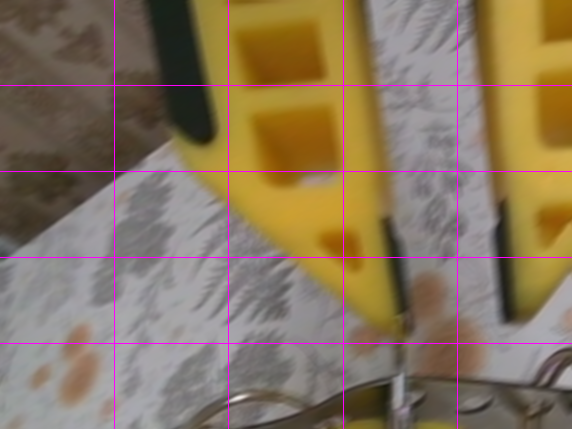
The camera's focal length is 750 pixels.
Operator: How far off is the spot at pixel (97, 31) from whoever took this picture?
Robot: Approx. 67.7 centimeters
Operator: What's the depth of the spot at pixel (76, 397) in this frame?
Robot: Approx. 55.2 centimeters
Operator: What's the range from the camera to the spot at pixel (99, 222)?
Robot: Approx. 68.5 centimeters
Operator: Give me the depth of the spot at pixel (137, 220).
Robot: Approx. 64.1 centimeters
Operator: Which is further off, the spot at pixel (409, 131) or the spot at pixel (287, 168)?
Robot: The spot at pixel (409, 131)
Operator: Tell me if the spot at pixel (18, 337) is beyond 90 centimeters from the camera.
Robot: Nope
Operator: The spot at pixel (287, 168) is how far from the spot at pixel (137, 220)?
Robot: Approx. 54.5 centimeters
